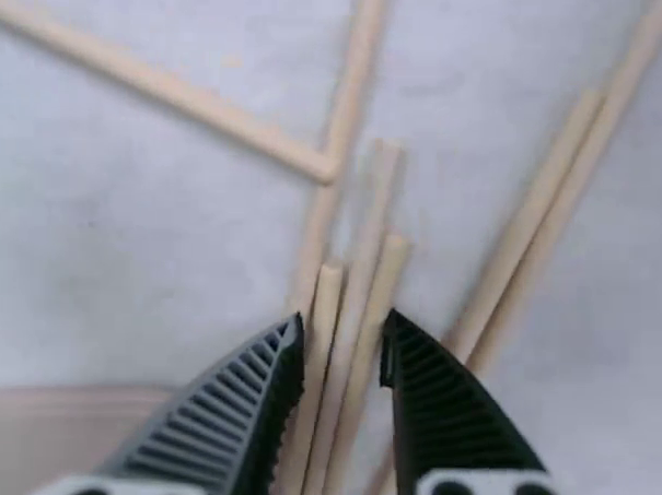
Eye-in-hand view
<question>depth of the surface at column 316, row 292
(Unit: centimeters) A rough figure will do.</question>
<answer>From the viewpoint of this photo, the surface at column 316, row 292 is 12 cm away.</answer>
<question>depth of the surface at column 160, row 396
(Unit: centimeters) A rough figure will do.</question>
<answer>From the viewpoint of this photo, the surface at column 160, row 396 is 13 cm away.</answer>
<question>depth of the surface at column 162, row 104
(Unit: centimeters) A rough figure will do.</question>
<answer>From the viewpoint of this photo, the surface at column 162, row 104 is 10 cm away.</answer>
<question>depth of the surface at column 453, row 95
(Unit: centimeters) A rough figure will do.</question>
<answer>From the viewpoint of this photo, the surface at column 453, row 95 is 10 cm away.</answer>
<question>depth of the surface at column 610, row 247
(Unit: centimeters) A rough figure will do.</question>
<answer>From the viewpoint of this photo, the surface at column 610, row 247 is 11 cm away.</answer>
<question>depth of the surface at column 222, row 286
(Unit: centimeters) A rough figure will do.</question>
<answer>From the viewpoint of this photo, the surface at column 222, row 286 is 11 cm away.</answer>
